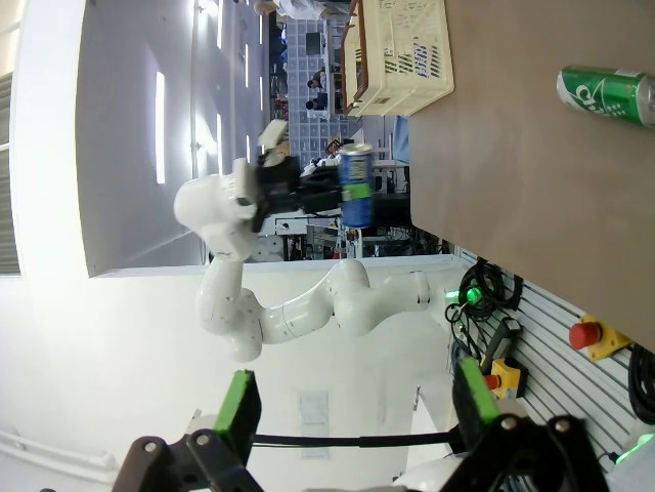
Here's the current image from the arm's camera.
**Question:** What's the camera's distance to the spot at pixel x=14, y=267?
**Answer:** 189cm

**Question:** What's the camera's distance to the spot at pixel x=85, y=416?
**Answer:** 210cm

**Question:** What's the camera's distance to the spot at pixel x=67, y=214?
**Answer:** 181cm

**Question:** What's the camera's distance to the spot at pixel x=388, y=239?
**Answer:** 396cm

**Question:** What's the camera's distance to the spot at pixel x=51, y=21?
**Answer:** 155cm

